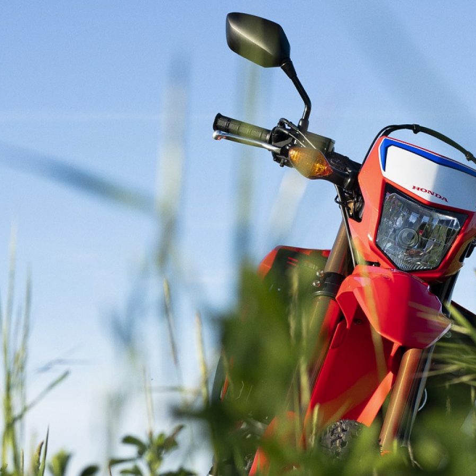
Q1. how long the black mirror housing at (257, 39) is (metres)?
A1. about 0.14 meters

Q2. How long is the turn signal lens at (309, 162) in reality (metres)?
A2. about 0.10 meters

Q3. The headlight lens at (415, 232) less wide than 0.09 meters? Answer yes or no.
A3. no

